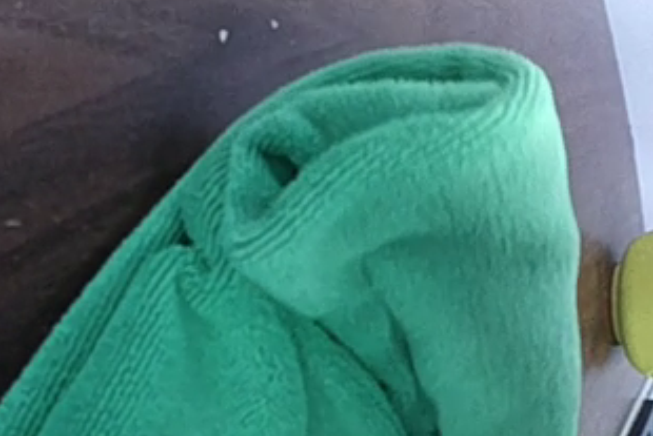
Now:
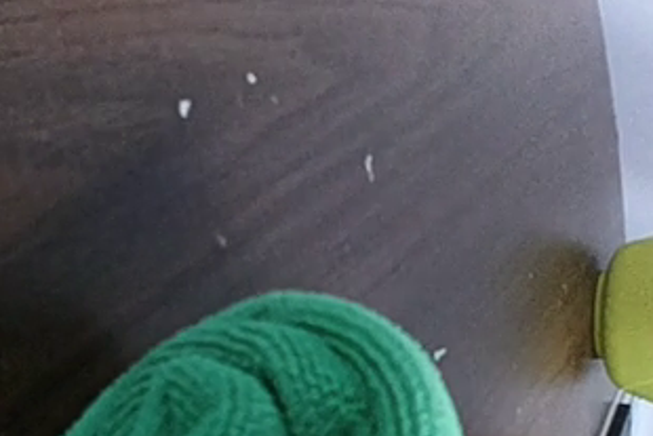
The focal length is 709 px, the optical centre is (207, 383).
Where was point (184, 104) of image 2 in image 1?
[223, 32]
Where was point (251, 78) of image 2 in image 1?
[274, 24]
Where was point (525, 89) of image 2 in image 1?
hidden
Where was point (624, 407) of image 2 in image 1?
[650, 402]
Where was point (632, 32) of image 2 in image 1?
[644, 48]
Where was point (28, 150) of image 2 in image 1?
[113, 42]
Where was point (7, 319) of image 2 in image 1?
[94, 147]
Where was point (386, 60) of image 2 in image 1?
[388, 30]
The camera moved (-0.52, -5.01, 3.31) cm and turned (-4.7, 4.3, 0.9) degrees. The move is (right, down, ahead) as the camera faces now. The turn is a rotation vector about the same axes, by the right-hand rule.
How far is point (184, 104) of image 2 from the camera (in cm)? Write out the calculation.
Match in image 1: (223, 32)
Lens distortion: too large to triangulate
Estimated depth ≈ 12.1 cm
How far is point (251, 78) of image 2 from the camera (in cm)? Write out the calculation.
Match in image 1: (274, 24)
Lens distortion: too large to triangulate
Estimated depth ≈ 13.4 cm
